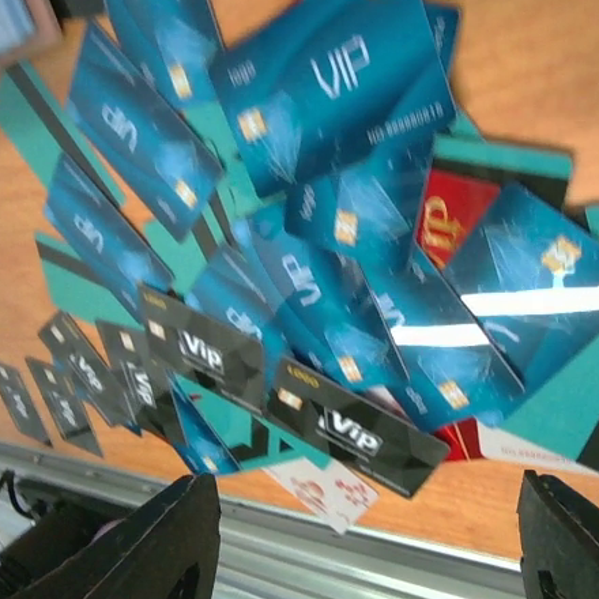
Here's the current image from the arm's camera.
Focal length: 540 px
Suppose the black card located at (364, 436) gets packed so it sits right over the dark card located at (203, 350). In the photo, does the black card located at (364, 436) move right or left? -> left
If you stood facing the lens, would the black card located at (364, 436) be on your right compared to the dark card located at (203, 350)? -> no
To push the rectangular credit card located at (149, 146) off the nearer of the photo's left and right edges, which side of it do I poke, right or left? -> right
